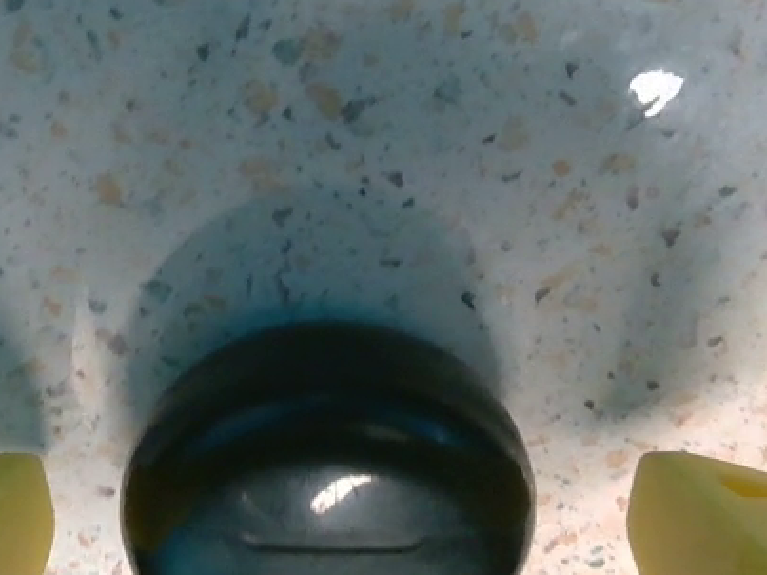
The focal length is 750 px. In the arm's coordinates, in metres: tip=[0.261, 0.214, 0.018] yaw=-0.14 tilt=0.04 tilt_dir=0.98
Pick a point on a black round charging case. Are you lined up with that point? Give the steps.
Black round charging case: at (328, 492)
Going straight down, the gripper lands at: (339, 492)
Gap right in the image ≈ -0.001 m
Gap up in the image ≈ 0.009 m
Image right, in the arm's axes = (cos(yaw), sin(yaw)) = (cos(-0.14), sin(-0.14)) = (0.990, -0.140)
Image up, in the arm's axes = (-sin(yaw), cos(yaw)) = (0.140, 0.990)
Move = gap right × image right + gap up × image up = -0.001 × (0.990, -0.140) + 0.009 × (0.140, 0.990) = (0.000, 0.009) m
Goal = tip + move = (0.261, 0.214) + (0.000, 0.009) = (0.261, 0.223) m
Distance to move = √(0.000² + 0.009²) = 0.009 m
Lined up (within 0.02 m)? 0.009 < 0.02, so yes
